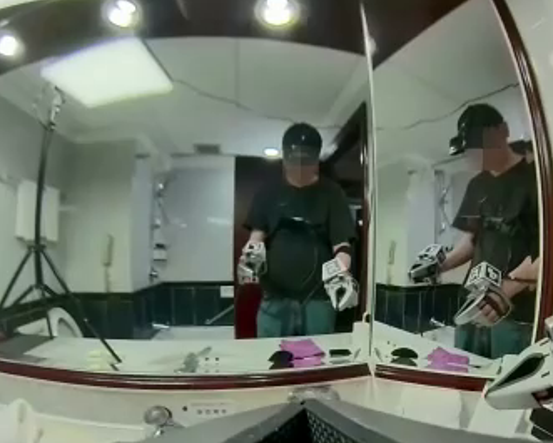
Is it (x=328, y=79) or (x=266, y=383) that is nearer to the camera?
(x=266, y=383)

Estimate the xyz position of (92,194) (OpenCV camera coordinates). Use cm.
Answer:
(-145.0, -25.9, 182.0)

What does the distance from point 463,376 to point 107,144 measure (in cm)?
251.7

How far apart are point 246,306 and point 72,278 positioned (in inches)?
56.12

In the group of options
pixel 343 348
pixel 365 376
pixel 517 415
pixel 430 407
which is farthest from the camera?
pixel 343 348

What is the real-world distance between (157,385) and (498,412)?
2.225ft

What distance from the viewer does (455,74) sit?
0.681 meters

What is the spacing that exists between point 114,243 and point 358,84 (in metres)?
1.978

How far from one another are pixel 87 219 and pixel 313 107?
1.856 meters

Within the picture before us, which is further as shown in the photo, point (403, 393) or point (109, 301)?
point (109, 301)

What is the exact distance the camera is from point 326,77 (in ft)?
4.403

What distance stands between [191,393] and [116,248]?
5.717 feet

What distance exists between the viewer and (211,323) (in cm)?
250.9

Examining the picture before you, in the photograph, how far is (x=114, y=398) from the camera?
16.26 inches

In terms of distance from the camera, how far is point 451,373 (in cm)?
38.9

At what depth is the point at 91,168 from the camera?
184.3cm

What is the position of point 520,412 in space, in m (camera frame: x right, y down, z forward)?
(0.420, 0.309, 0.235)

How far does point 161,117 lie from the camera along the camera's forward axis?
179.1 cm

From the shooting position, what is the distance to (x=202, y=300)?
2.528 metres

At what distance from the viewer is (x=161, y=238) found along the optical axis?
2429 mm

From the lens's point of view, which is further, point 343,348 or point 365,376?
point 343,348

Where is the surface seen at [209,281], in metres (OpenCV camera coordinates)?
(-0.699, 0.605, 2.526)

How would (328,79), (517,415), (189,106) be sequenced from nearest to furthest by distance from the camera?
(517,415) → (328,79) → (189,106)
